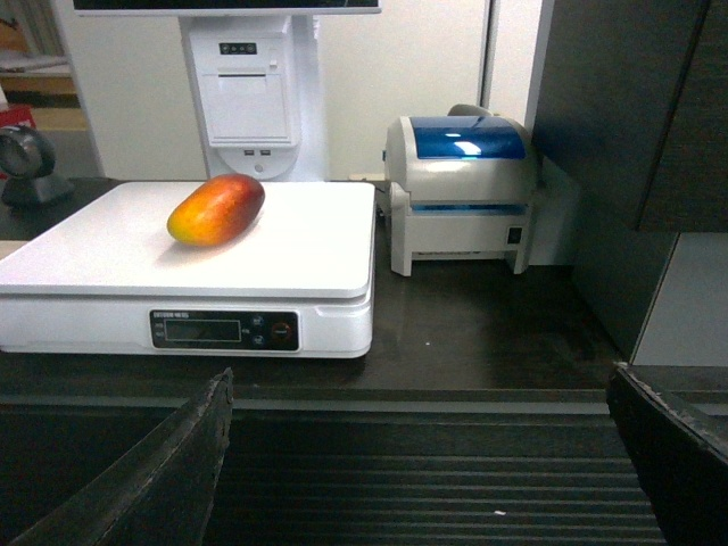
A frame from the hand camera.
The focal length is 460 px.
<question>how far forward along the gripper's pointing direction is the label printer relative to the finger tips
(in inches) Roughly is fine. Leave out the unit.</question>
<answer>17</answer>
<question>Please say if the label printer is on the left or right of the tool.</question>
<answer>right</answer>
